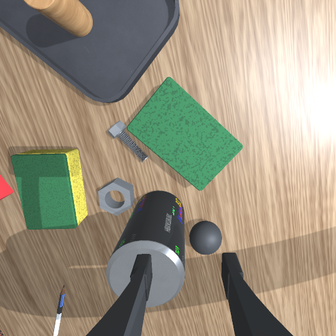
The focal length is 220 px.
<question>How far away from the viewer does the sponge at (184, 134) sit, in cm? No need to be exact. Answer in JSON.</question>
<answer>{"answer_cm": 24}</answer>
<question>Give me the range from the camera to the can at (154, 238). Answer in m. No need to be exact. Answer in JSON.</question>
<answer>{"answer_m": 0.19}</answer>
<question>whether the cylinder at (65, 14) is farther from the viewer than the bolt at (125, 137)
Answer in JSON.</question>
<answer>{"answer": false}</answer>
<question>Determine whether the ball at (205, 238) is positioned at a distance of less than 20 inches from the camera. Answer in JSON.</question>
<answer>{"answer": true}</answer>
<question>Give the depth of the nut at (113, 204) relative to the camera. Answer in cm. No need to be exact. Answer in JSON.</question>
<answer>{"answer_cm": 29}</answer>
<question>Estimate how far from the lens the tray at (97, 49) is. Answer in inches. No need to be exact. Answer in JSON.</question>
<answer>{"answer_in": 10}</answer>
